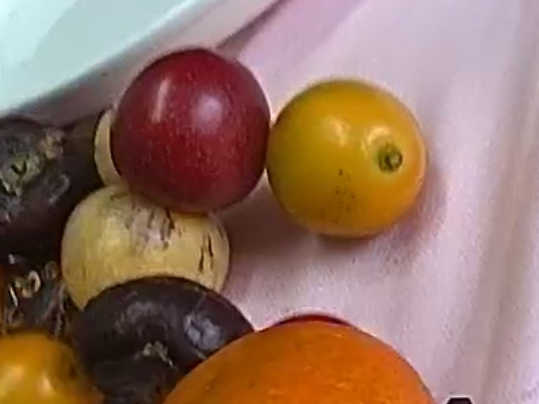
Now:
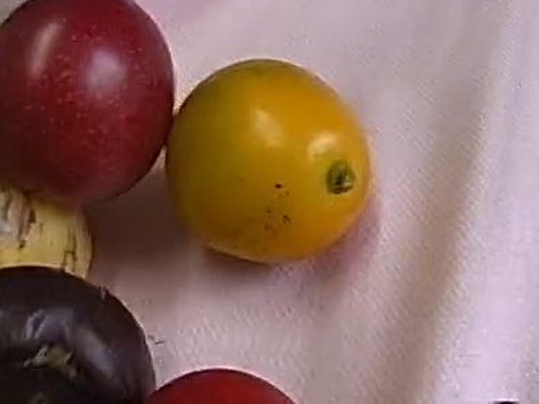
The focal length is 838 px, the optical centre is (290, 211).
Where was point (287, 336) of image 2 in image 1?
[376, 290]
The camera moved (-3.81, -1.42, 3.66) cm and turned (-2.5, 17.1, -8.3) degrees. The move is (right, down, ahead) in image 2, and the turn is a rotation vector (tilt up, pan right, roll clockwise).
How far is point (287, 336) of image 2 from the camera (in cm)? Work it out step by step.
Same point in image 1: (376, 290)
Lens distortion: small
Without the rotation = (376, 290) rotated by (2.5, -17.1, 8.3) degrees = (115, 247)
Disparity in x = 115 - 287 = -172 px
Pixels from centre = 115 - 290 = -175 px
Depth = (focal length * move right - pixels from centre * move ahead) / disparity = (838 * (-3.81) - (-175) * 3.66) / (-172) = (-3192.78 - (-640.5)) / (-172) = -2552.28 / (-172) = 14.8 cm
